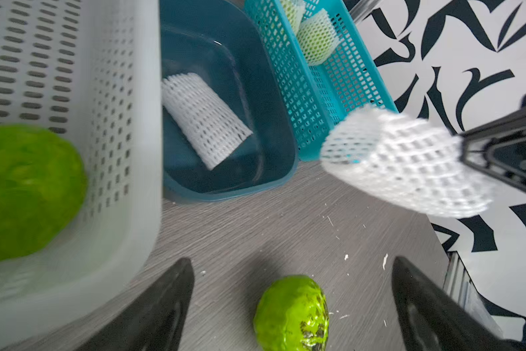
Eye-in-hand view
Before approaching the white basket at (61, 49), the arm must first move 21.2 centimetres to the left and 6.8 centimetres up.
Straight-line range from the fingertips to the bare green custard apple at (24, 173): 14.4 centimetres.
The dark blue bin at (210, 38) lies roughly 32.5 centimetres from the fingertips.
For the fingertips to be even with the white basket at (61, 49), the arm must advance 16.2 centimetres.
